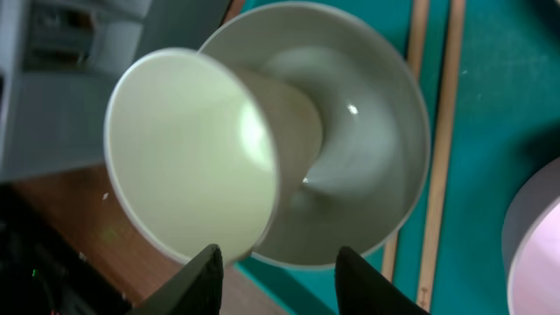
- Would you say the end effector should go up or down, in its camera view, to point directly at the teal tray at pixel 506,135?
1. down 2. up
- 2.
- tool tip to the white cup at pixel 189,192, distance please
1. 3 cm 2. 5 cm
- 2.
- Does the end effector need a leftward or rightward shift to align with the teal tray?
1. left 2. right
- 2.
- How far must the end effector move forward until its tips are level with the teal tray?
1. 6 cm 2. 3 cm 3. 2 cm 4. 1 cm
- 1.
